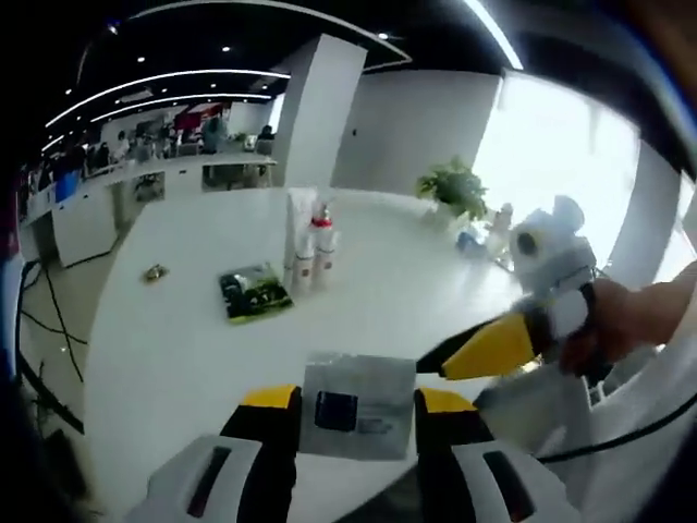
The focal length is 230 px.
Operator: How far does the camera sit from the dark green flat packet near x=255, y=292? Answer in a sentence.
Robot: Its depth is about 38.8 centimetres.
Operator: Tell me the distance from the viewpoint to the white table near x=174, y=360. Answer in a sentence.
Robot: The camera is 23.5 centimetres from the white table near x=174, y=360.
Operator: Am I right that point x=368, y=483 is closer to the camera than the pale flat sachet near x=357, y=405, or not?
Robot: No.
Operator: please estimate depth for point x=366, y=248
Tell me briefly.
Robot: Roughly 65.4 centimetres.
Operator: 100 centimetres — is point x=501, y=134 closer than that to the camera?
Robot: No.
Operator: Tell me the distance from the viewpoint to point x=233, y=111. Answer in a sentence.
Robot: Its depth is about 391.1 centimetres.
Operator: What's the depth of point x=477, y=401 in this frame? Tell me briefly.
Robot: About 29.7 centimetres from the camera.
